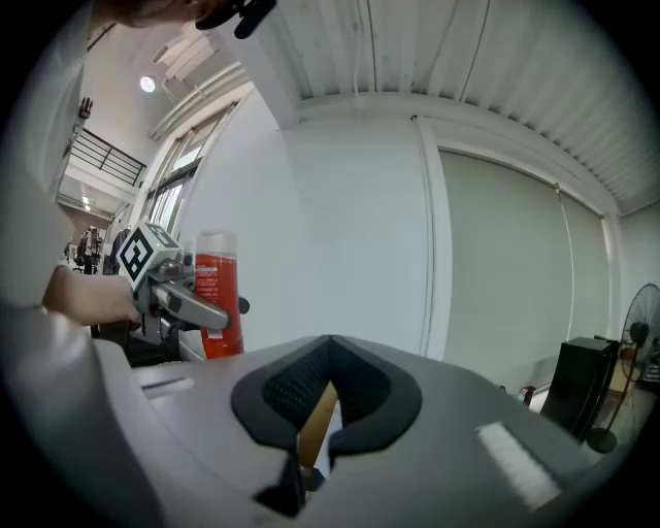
(1) Estimate the distance from the camera to the spot at pixel (249, 260).
Solution: Around 0.95 meters.
(2) Between the bottle at (217, 299) and the spot at pixel (233, 134), what's closest to the camera?
Solution: The bottle at (217, 299) sits closer.
(3) How far away from the viewer does the spot at pixel (343, 243) sit?
Solution: 0.84 meters.
(4) Give the depth of the spot at pixel (430, 187) relative to the camera.
Solution: 0.77 meters.
